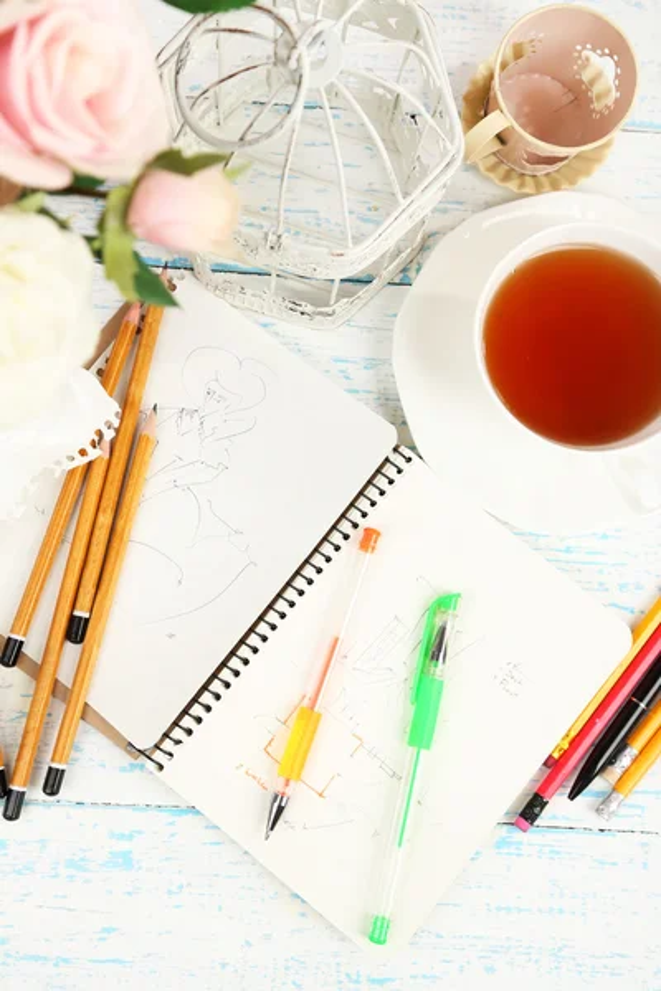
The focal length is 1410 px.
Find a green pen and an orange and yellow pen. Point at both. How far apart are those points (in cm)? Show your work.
Green pen: pixel (415, 747), depth ≈ 58.8 cm
Orange and yellow pen: pixel (318, 689), depth ≈ 59.3 cm
Gap across the image ≈ 4.7 cm
Depth gap = 59.3 − 58.8 = 0.5 cm
Straight-line distance = √(gap across the image² + depth gap²) = √(4.7² + 0.5²) = 4.7 cm
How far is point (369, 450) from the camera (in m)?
0.606
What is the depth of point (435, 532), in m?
0.607
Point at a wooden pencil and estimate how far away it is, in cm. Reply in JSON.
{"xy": [99, 606], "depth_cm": 58.4}
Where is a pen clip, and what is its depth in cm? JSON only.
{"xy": [432, 635], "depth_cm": 59.5}
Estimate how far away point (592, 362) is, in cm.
58.4
